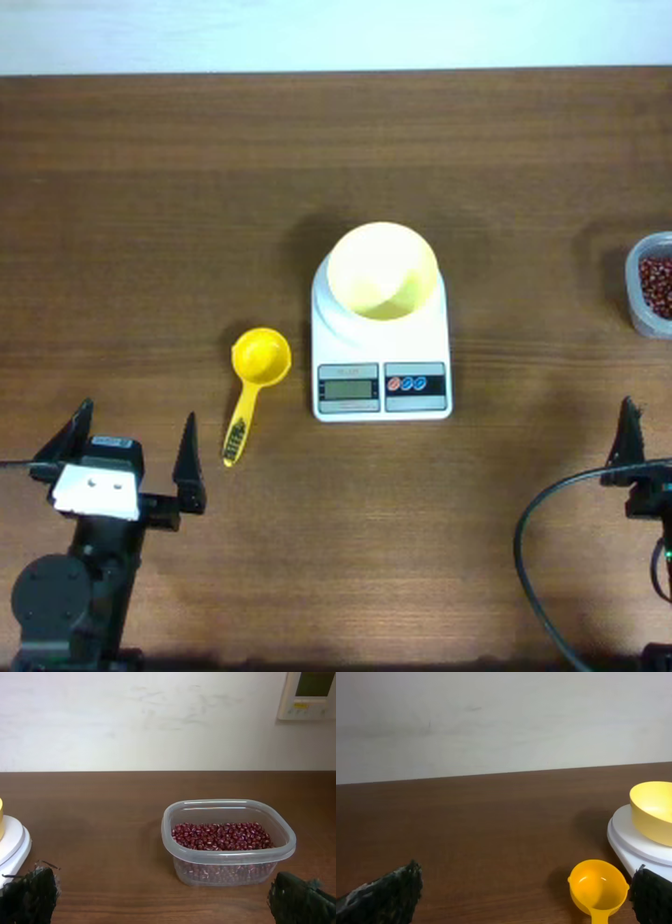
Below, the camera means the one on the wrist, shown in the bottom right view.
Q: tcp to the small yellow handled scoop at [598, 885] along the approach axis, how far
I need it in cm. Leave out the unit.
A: 12.1
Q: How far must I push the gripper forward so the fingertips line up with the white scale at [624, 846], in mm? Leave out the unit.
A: 190
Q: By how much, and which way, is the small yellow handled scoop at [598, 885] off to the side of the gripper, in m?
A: 0.080 right
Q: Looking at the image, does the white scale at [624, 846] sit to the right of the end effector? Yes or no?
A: yes
